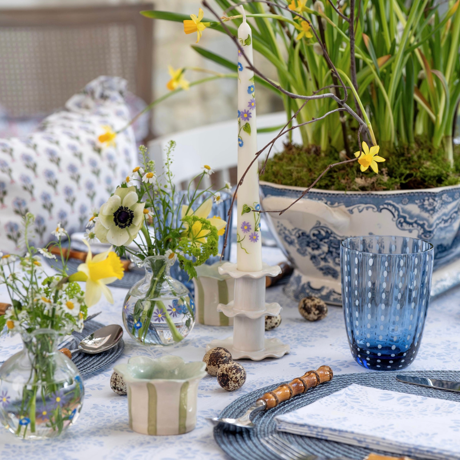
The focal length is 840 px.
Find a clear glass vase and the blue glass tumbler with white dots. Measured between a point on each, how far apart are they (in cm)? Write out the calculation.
Clear glass vase: at (158, 306), depth ≈ 80.0 cm
Blue glass tumbler with white dots: at (385, 298), depth ≈ 76.0 cm
Gap in the image plane ≈ 21.0 cm
Depth gap = 80.0 − 76.0 = 4.0 cm
Straight-line distance = √(gap in the image plane² + depth gap²) = √(21.0² + 4.0²) = 21.4 cm
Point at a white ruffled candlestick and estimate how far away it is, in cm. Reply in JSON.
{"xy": [247, 235], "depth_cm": 79.8}
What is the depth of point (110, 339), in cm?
83.5
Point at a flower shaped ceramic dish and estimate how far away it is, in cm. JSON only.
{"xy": [162, 393], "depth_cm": 66.1}
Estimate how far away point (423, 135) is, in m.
1.004
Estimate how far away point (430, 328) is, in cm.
89.4
